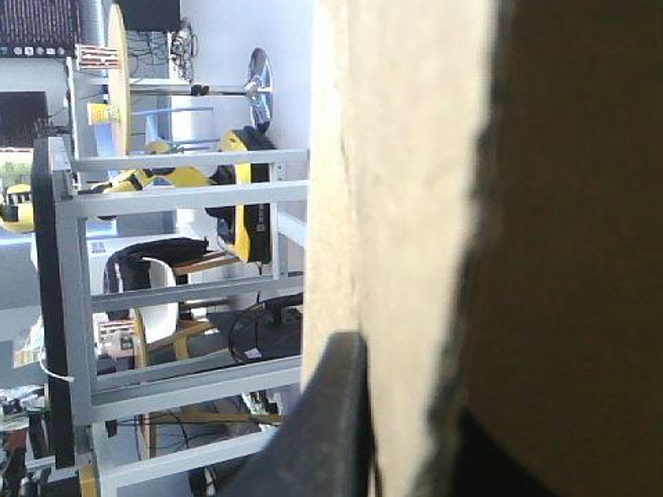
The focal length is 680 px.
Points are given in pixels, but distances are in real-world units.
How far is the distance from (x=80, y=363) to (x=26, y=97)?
3856 mm

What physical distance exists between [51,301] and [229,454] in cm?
76.9

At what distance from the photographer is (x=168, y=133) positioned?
5.02m

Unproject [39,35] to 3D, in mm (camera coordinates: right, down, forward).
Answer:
(-2186, -1609, 5223)

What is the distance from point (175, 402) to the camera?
2.12 metres

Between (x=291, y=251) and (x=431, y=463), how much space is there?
137.07 inches

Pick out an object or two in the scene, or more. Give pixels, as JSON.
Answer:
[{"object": "box", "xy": [403, 112]}]

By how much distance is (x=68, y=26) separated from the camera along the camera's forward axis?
5272 mm

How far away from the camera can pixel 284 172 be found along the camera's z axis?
3.50m

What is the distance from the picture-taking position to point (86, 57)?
363.0 cm

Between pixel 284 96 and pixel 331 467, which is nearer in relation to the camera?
pixel 331 467

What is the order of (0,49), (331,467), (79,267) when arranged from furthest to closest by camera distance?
(0,49) → (79,267) → (331,467)

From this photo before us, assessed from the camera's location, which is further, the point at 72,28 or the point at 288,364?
the point at 72,28

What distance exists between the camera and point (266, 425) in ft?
10.45

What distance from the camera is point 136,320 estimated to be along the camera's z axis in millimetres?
3560

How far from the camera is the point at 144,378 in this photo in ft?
7.82

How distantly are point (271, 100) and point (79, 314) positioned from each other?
2.04 metres

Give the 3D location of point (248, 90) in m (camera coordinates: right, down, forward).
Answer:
(-0.484, -0.923, 3.975)
